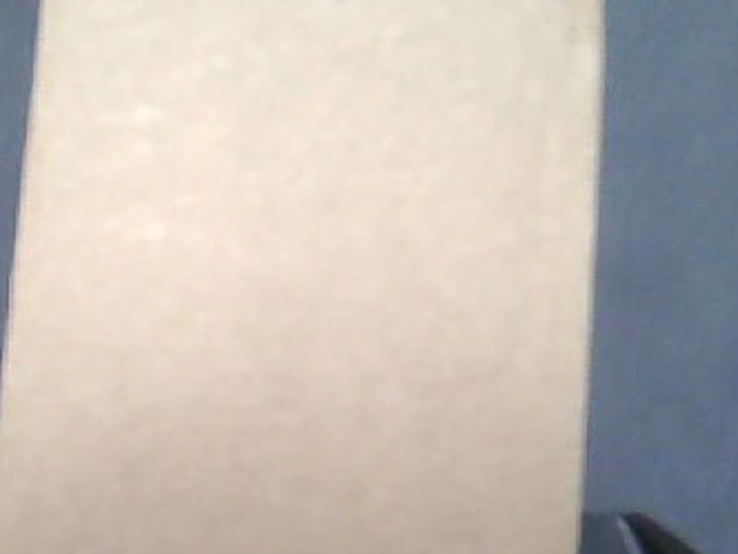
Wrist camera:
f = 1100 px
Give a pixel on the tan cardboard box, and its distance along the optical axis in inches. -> <298, 305>, 3.4 inches
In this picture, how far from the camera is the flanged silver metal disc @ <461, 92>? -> I'd need a view that shows the flanged silver metal disc, and this one doesn't.
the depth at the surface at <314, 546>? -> Close to 3.3 inches.
